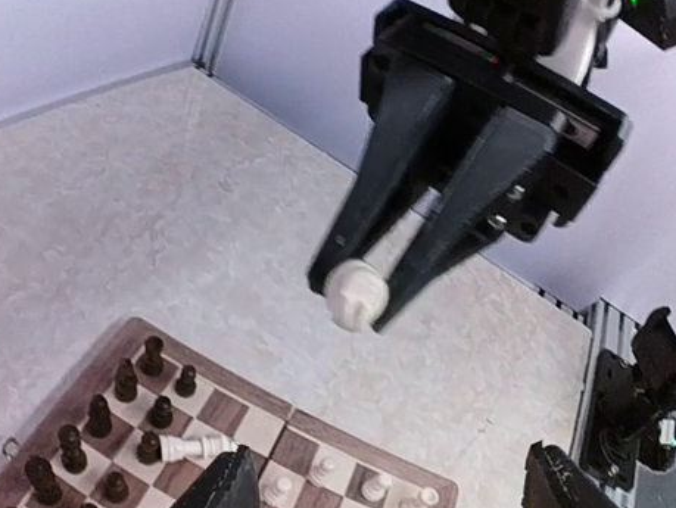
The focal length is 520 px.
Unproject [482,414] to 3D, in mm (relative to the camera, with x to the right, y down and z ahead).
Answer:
(136, 156, 472)

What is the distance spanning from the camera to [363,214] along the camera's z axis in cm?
15.4

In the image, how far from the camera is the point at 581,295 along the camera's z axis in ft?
2.330

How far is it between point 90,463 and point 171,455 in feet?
0.181

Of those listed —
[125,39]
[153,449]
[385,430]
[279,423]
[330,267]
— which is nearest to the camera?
[330,267]

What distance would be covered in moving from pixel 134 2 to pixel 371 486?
0.646 meters

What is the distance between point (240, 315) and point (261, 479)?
0.542 ft

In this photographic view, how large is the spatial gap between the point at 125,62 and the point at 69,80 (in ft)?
0.332

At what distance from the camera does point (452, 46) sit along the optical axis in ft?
0.535

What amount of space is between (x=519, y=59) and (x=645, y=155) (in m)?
0.534

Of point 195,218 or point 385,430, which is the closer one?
point 385,430

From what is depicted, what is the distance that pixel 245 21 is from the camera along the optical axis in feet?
2.502

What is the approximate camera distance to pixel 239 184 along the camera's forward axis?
1.952ft

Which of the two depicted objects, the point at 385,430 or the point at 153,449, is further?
the point at 385,430

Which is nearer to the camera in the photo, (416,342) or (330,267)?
(330,267)

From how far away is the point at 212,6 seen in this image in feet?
2.473

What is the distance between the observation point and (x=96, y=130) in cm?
56.8

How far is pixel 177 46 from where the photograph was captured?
0.757 metres

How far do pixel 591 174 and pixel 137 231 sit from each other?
428 mm

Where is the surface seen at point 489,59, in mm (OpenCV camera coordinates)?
(50, -65, 160)

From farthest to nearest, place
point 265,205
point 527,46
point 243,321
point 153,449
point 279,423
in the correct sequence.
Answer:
1. point 265,205
2. point 243,321
3. point 279,423
4. point 153,449
5. point 527,46

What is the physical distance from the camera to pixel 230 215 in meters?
0.549

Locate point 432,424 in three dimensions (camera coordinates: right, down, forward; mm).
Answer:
(82, 154, 446)
